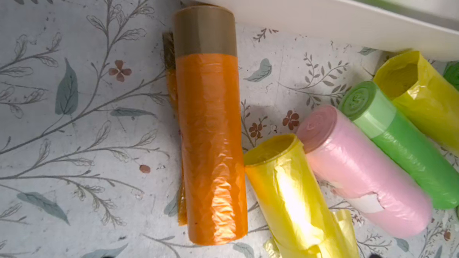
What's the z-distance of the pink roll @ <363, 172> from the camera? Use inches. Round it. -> The camera is 8 in from the pink roll @ <363, 172>.
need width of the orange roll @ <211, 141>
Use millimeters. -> Probably around 42 mm.
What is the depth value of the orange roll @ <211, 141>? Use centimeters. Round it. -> The depth is 16 cm.
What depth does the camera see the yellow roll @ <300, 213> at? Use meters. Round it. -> 0.18 m.
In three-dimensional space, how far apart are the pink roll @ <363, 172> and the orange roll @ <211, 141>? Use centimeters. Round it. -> roughly 12 cm
